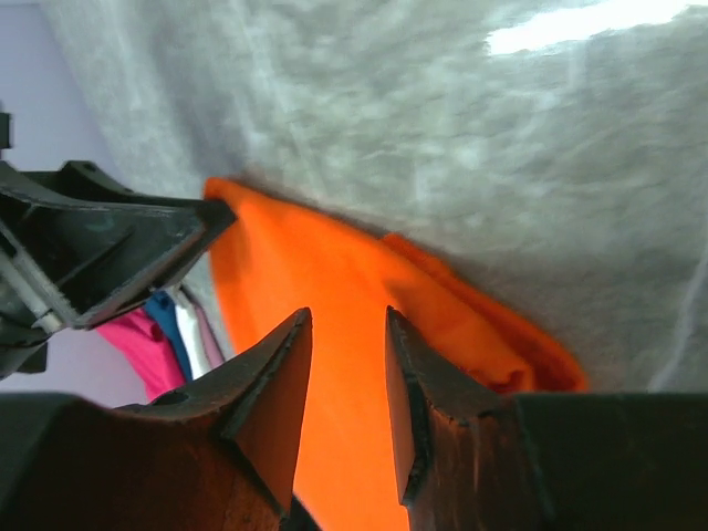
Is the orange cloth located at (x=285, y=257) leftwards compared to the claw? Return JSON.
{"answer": true}
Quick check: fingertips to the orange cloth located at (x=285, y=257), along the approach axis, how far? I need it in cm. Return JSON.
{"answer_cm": 5.6}
